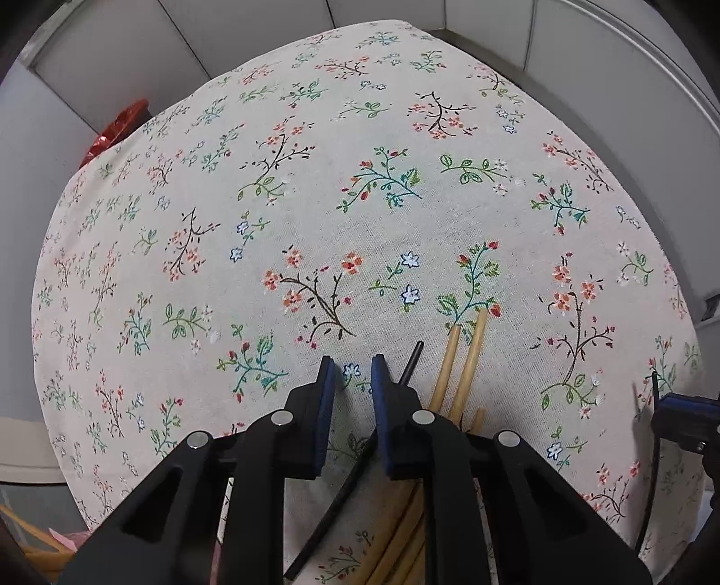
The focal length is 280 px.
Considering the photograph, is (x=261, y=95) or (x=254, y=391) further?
(x=261, y=95)

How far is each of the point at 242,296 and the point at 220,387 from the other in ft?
0.17

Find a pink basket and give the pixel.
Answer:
[68, 537]

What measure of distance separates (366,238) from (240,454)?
0.11m

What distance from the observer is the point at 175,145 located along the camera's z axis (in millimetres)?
205

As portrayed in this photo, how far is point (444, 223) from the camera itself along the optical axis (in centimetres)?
13.4

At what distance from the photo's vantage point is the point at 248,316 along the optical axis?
140 mm

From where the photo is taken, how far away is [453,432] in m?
0.07

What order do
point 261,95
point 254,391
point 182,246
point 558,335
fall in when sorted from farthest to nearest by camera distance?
point 261,95 → point 182,246 → point 254,391 → point 558,335

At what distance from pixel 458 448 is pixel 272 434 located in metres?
0.05

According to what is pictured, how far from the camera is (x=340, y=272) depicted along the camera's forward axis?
5.38 inches

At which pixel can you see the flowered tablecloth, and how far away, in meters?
[315, 202], 0.151 meters

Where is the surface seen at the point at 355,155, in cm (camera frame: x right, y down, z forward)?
(0.0, -8.7, 15.5)

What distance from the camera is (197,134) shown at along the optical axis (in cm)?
20.0

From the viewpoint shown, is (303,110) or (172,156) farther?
(172,156)

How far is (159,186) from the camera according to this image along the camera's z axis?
7.54 inches

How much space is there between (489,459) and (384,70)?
26.8 centimetres

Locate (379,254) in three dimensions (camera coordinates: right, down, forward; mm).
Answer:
(12, -21, 135)

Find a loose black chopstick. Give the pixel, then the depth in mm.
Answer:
(411, 359), 119 mm

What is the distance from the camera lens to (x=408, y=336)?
12.2cm
